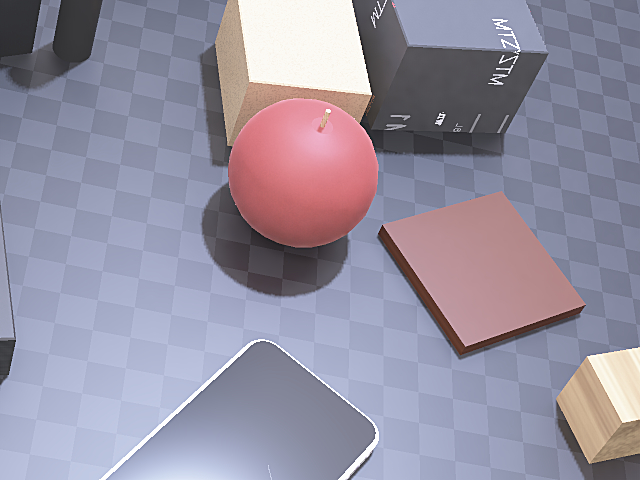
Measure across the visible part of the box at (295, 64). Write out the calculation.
Actual size ~ 7.9 cm
Endpoints: (219, 74), (363, 56)
Size in pixels = sqrt((363 - 219)**2 + (74 - 56)**2) = 145 px
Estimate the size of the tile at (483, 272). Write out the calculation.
Actual size ~ 8.0 cm
Endpoints: (440, 208), (524, 332)
Size in pixels = sqrt((524 - 440)**2 + (332 - 208)**2) = 150 px
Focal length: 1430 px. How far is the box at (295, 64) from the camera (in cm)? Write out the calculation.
Distance from the camera = focal length * actual size / size in pixels = 1430 * 7.9 / 145 = 77.9 cm
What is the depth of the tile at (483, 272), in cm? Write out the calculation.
Distance from the camera = focal length * actual size / size in pixels = 1430 * 8.0 / 150 = 76.3 cm
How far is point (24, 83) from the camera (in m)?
0.725
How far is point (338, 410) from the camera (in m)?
0.641
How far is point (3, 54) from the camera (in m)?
0.730
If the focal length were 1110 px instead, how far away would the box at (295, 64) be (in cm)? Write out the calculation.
Distance from the camera = focal length * actual size / size in pixels = 1110 * 7.9 / 145 = 60.5 cm
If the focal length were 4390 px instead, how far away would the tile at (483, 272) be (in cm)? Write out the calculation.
Distance from the camera = focal length * actual size / size in pixels = 4390 * 8.0 / 150 = 234.1 cm
